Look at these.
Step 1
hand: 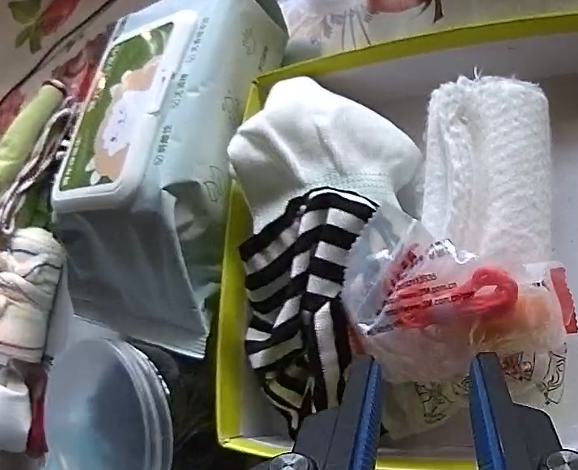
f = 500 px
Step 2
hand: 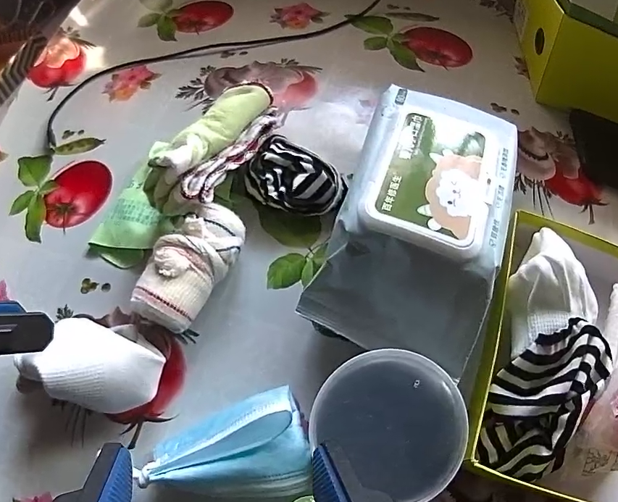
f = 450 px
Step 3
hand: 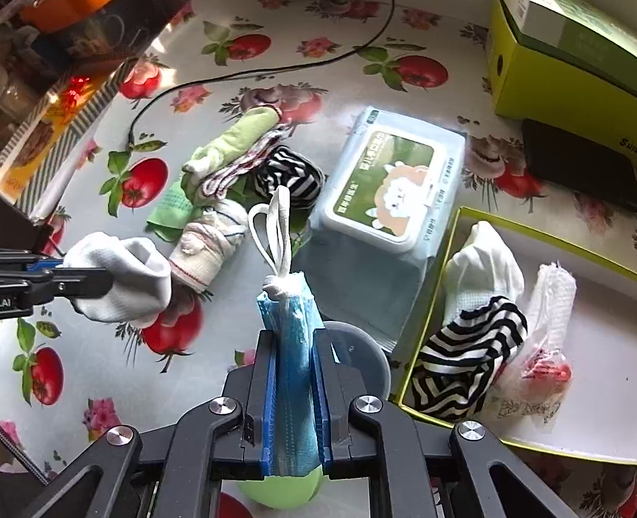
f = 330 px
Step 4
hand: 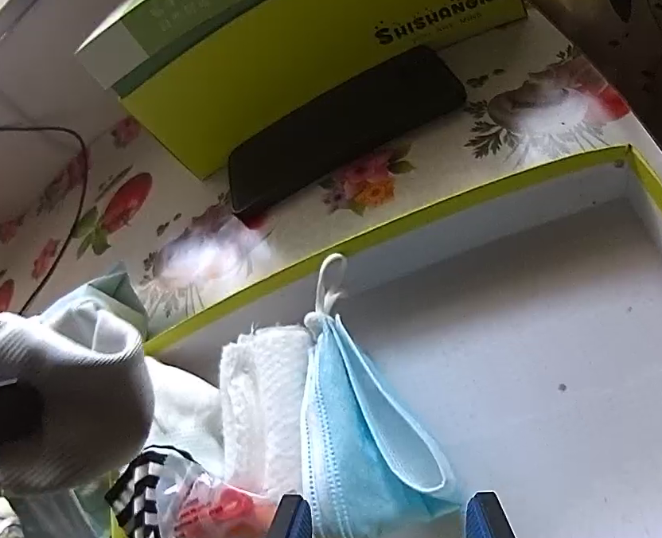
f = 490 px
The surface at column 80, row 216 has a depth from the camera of 47.6 cm.
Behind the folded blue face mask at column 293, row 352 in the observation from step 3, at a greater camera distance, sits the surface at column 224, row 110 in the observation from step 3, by 25.3 cm.
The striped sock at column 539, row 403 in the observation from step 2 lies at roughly 19.1 cm from the camera.
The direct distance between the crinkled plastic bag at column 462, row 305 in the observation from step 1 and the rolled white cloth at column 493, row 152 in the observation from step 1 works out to 6.3 cm.
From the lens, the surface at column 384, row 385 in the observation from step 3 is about 17.5 cm away.
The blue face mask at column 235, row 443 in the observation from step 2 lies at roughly 20.4 cm from the camera.
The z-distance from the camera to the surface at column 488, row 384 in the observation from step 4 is 18.3 cm.
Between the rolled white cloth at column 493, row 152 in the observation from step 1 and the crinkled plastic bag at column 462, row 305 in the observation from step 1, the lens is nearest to the crinkled plastic bag.
